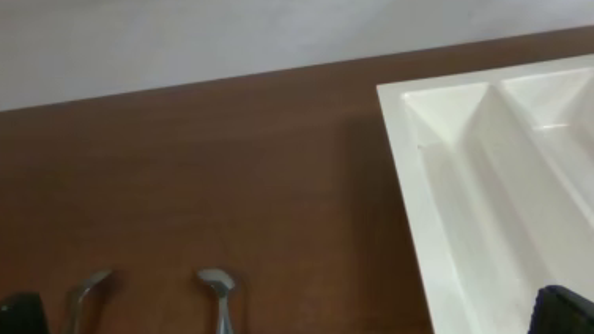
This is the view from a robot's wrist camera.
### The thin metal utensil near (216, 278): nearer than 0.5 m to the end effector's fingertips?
yes

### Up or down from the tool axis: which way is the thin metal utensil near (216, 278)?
down

